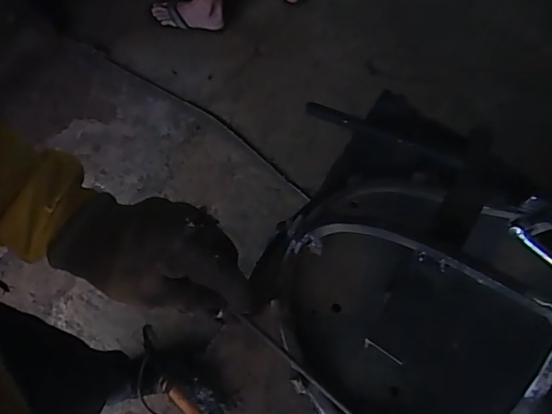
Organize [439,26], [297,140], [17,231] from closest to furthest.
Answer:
[17,231] → [297,140] → [439,26]

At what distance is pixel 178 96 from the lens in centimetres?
149.0

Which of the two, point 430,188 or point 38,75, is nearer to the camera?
point 430,188

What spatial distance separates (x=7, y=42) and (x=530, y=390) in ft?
5.174

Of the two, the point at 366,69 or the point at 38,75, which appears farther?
the point at 366,69

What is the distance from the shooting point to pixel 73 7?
4.504 feet

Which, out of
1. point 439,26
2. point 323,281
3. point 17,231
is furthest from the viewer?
point 439,26

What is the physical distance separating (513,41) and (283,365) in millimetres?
1744

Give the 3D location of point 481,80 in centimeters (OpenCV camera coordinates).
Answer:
(75.8, -46.8, 174.3)

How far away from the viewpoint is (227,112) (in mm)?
1466

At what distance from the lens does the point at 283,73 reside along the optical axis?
154.0 cm

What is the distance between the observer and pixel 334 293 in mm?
400

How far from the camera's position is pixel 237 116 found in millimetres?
1460

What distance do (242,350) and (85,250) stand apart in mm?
141

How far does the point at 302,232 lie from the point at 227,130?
3.548 ft

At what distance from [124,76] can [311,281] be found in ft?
4.264

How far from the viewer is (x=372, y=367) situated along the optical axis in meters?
0.388

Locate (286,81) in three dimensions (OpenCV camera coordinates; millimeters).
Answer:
(34, -409, 1533)

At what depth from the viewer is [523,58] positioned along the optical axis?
5.581 ft

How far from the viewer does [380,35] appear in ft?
5.518

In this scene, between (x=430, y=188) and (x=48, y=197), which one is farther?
(x=430, y=188)

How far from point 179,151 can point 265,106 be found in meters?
0.303

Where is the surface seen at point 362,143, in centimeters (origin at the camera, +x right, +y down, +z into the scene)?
(8.1, -6.0, 44.0)
